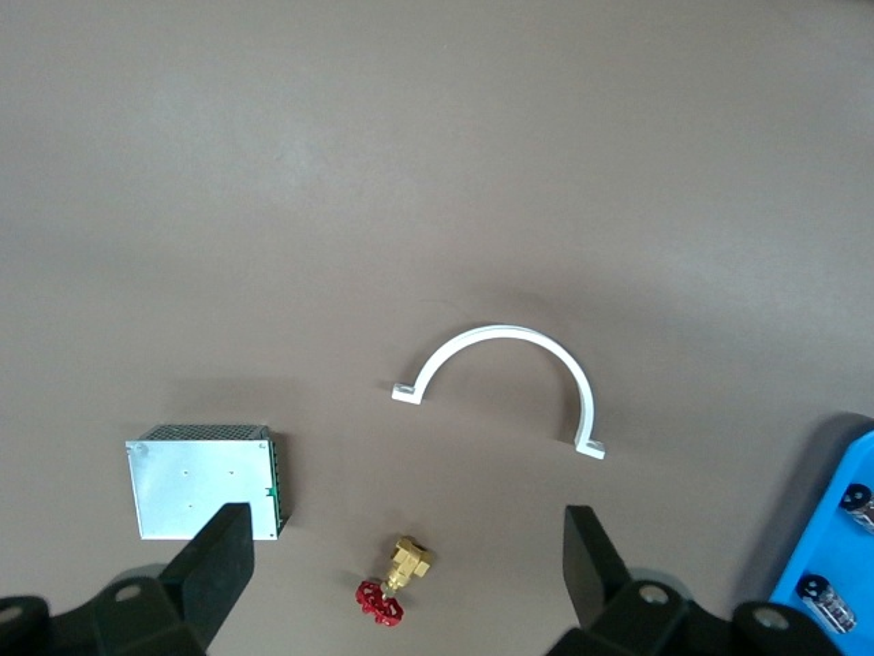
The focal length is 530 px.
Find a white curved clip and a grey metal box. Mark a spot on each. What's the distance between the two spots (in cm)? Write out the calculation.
White curved clip: at (404, 392), depth ≈ 46.8 cm
Grey metal box: at (189, 470), depth ≈ 47.3 cm
Gap in the image plane ≈ 20.7 cm
Depth gap = 47.3 - 46.8 = 0.5 cm
Total distance = √(gap in the image plane² + depth gap²) = √(20.7² + 0.5²) = 20.7 cm
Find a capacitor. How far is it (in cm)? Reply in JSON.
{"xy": [814, 588], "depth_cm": 50.2}
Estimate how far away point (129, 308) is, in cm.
48.3
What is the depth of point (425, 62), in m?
0.44
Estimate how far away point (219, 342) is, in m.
0.49
